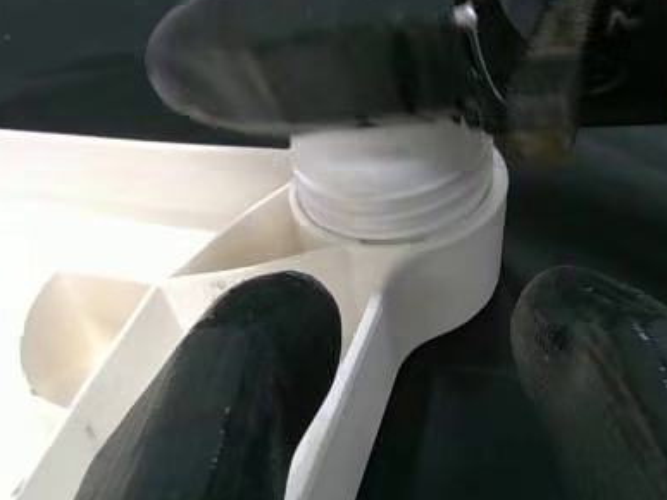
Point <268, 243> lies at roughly 7.7 inches from the camera.
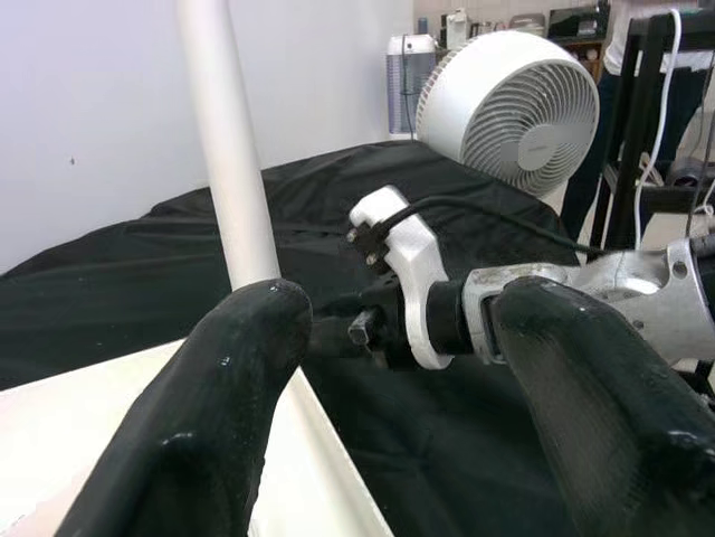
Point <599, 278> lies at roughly 9.7 inches from the camera.
